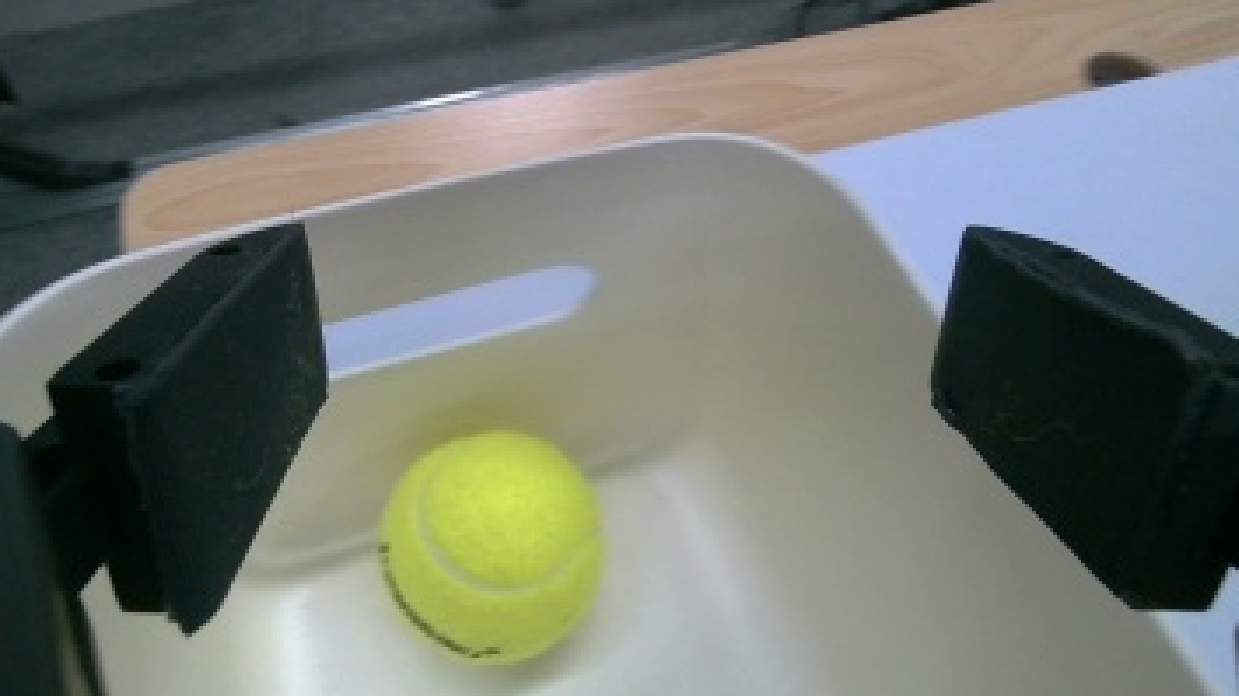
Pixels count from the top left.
If one arm comes in from the left edge of the photo and another from the right, which arm is farther from the white bin at (845, 606), right or left?
Answer: Left
What sign is the white bin at (845, 606)'s horizontal offset from centre if rightward counts as positive, negative or positive?
Answer: Positive
